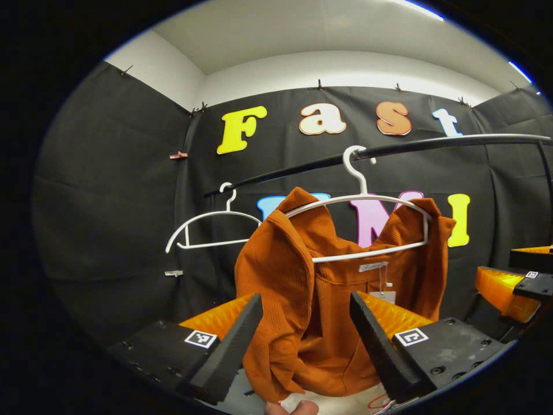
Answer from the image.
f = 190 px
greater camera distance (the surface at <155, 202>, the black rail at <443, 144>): The surface at <155, 202>
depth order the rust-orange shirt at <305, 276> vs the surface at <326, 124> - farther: The surface at <326, 124>
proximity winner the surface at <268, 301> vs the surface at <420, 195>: The surface at <268, 301>
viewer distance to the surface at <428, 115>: 62.3 cm
